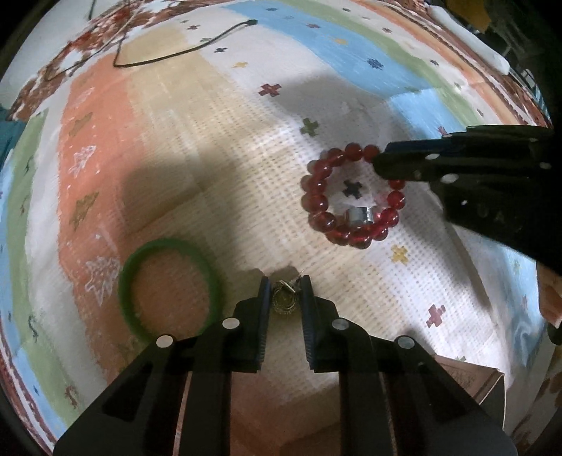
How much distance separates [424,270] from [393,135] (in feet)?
0.366

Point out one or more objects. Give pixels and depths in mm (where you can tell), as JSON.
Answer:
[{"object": "red bead bracelet", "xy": [351, 196]}, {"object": "small gold earring", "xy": [283, 300], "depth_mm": 121}, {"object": "silver ring", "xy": [361, 215]}, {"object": "green bangle", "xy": [168, 287]}]

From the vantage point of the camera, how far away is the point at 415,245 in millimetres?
133

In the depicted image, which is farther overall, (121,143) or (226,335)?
(121,143)

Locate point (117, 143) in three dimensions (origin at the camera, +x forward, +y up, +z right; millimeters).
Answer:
(139, 79, -151)

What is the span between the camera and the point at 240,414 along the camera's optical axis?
0.320ft

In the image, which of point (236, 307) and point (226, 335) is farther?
point (236, 307)

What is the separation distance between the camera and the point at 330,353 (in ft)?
0.220

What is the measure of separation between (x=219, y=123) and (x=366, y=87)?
5.72 inches

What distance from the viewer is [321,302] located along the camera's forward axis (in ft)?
0.310

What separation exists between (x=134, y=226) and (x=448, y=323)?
24.3 centimetres

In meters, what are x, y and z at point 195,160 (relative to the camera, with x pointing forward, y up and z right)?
(0.139, 0.051, -0.064)

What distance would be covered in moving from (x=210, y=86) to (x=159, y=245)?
0.149 metres

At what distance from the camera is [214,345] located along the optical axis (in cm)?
6.5

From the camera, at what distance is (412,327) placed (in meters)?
0.120

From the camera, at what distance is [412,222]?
0.450 feet

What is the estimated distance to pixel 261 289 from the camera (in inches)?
4.15

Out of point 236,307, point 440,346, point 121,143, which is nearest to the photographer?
point 236,307
